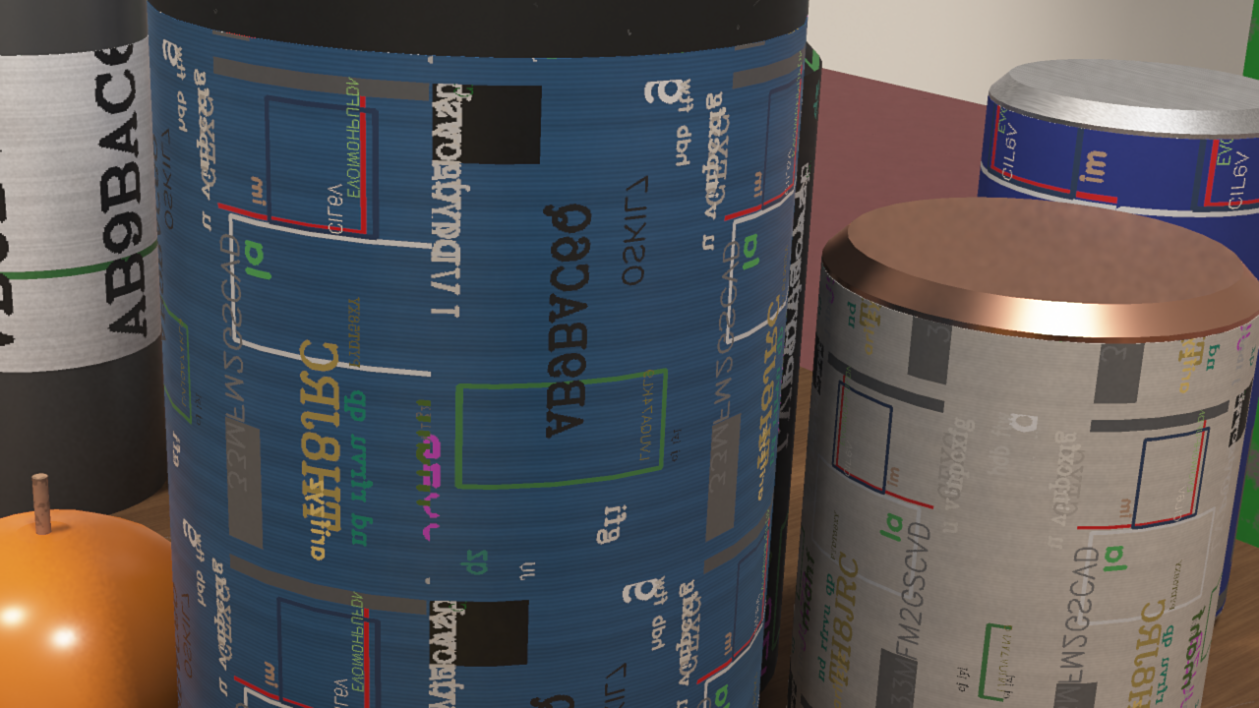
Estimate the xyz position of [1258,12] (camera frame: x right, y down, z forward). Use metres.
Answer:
(0.692, -0.376, 2.023)

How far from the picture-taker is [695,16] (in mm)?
216

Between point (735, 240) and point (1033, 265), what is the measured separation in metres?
0.087

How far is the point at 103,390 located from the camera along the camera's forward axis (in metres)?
0.446

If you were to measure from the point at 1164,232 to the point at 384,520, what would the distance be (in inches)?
6.44

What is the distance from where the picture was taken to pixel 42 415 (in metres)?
0.439

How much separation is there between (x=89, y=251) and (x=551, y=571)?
23.9 centimetres

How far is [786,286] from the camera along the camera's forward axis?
0.252 meters

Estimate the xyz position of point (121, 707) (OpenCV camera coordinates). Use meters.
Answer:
(-0.081, 0.057, 0.294)

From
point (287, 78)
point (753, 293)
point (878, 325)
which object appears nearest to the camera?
point (287, 78)

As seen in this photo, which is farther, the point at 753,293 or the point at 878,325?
the point at 878,325

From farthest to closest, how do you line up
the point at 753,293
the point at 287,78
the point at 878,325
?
the point at 878,325 > the point at 753,293 > the point at 287,78

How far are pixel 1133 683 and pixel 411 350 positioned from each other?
0.484 ft

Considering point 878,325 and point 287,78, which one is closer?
point 287,78

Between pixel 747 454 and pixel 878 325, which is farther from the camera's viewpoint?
pixel 878 325

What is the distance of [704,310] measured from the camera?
23.1 cm

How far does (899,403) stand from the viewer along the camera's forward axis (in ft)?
0.965

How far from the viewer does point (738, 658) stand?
0.259 m

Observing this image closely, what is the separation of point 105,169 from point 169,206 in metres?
0.206

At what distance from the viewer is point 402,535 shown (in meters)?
0.227

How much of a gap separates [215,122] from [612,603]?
78 millimetres

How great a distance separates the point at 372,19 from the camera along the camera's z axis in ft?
0.680

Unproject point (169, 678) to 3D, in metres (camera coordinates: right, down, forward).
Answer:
(-0.075, 0.053, 0.300)
